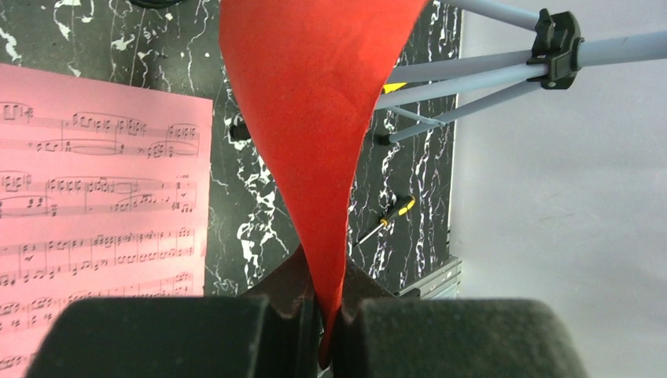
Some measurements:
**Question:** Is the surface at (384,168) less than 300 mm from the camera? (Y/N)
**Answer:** N

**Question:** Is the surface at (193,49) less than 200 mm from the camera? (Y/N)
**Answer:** N

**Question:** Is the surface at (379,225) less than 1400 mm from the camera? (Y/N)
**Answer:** Y

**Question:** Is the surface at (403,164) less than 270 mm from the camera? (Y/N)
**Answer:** N

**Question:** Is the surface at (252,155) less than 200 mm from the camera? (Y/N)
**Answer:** N

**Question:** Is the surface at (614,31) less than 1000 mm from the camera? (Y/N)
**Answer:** Y

